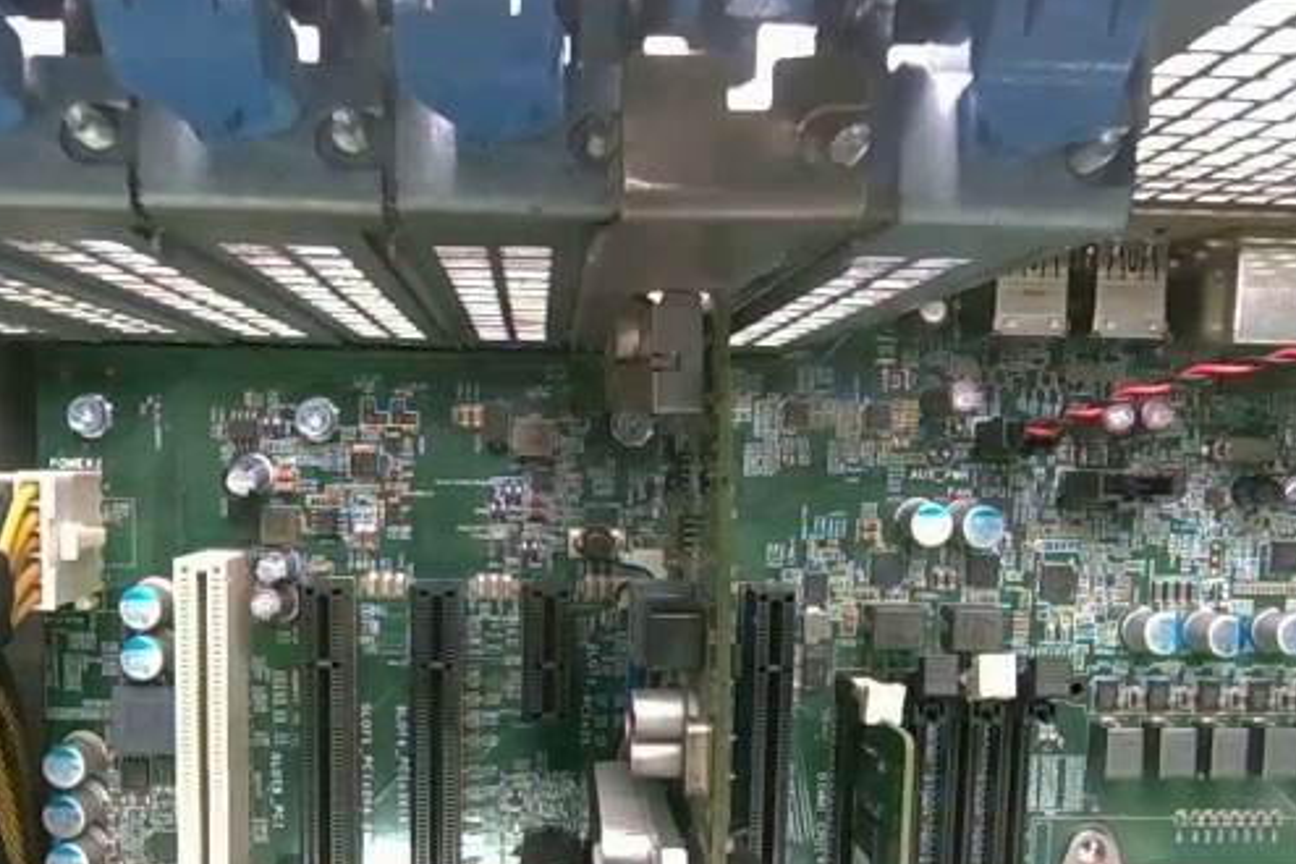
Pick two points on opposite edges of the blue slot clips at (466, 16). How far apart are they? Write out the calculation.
Real size ≈ 1.1 cm
Opposite edges: (393, 23), (552, 10)
Size in pixels = √((552 - 393)² + (23 - 10)²) = 160 px
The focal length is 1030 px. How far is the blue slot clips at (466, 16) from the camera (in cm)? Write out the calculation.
Distance = focal length · real size / size in pixels = 1030 · 1.1 / 160 = 7.1 cm
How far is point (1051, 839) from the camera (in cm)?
20.3
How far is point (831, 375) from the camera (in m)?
0.194
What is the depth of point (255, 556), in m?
0.189
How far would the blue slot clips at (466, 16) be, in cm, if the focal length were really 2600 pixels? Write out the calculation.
Distance = focal length · real size / size in pixels = 2600 · 1.1 / 160 = 17.9 cm
